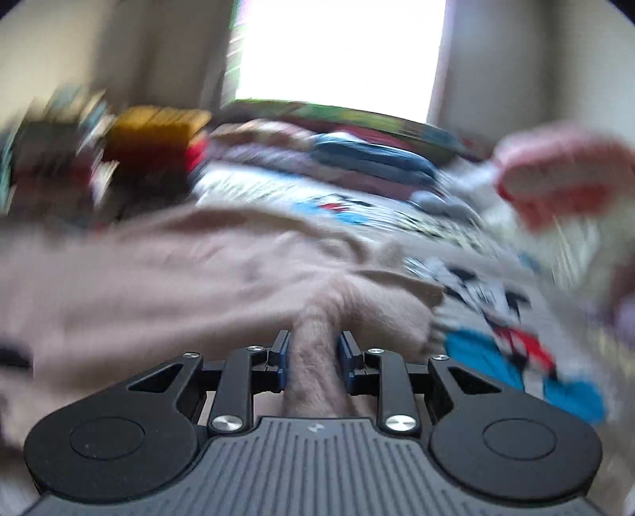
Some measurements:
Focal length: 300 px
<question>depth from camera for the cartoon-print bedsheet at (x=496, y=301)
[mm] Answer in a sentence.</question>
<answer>Looking through the camera, the cartoon-print bedsheet at (x=496, y=301) is about 336 millimetres away.</answer>
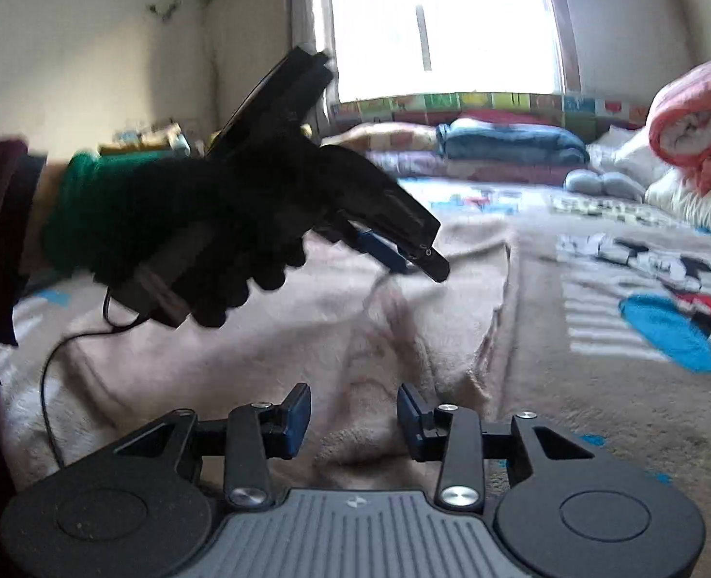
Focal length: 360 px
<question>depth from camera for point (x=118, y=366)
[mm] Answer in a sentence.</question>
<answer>Looking through the camera, point (x=118, y=366) is about 227 millimetres away.</answer>
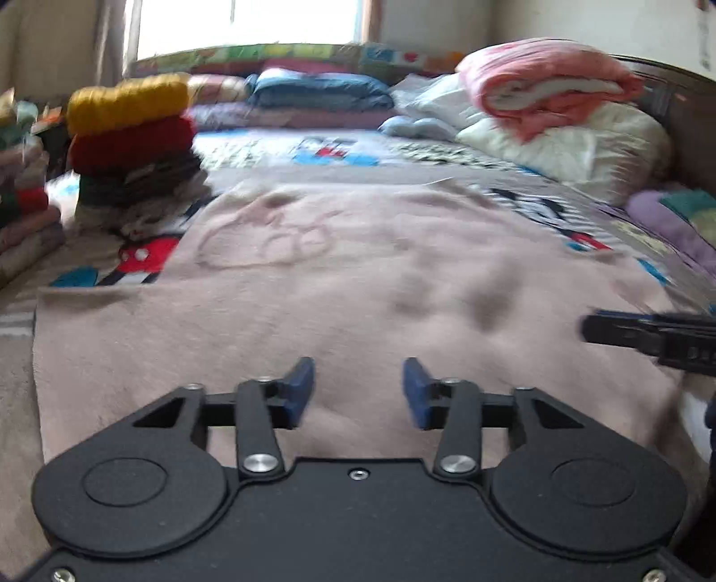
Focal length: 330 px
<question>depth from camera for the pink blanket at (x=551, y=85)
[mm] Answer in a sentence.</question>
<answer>Looking through the camera, the pink blanket at (x=551, y=85) is about 719 millimetres away.</answer>
